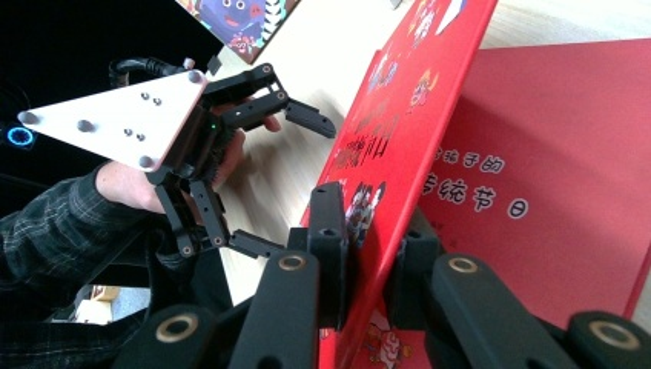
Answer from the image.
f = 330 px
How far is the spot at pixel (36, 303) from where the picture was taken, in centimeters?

about 37.9 centimeters

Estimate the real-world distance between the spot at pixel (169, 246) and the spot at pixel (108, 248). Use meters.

about 0.064 meters

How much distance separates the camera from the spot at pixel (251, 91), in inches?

about 9.8 inches

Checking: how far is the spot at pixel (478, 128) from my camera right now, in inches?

about 6.8 inches

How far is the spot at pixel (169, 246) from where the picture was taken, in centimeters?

about 40.8 centimeters

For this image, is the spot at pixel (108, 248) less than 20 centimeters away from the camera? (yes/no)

no

